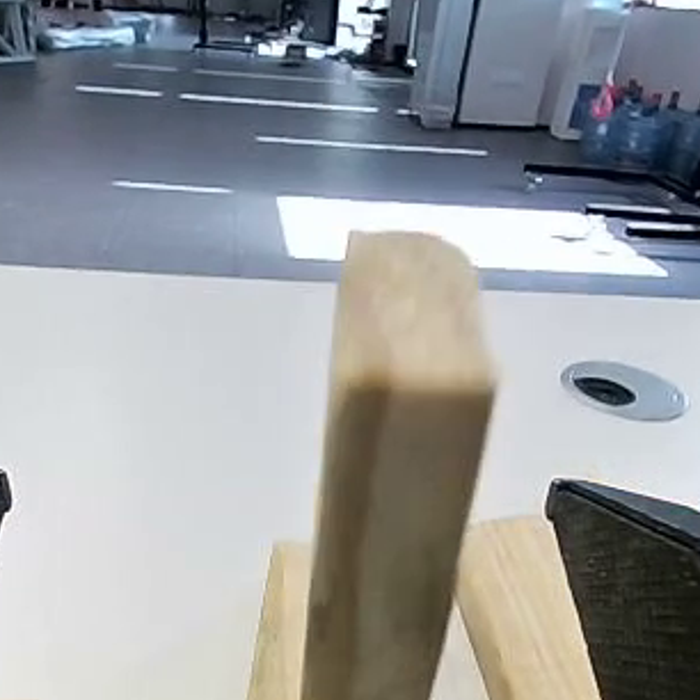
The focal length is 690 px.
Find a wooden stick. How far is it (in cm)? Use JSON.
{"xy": [410, 358], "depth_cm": 4.9}
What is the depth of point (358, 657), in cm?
6.1
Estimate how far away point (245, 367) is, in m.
0.345
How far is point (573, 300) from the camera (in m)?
0.452
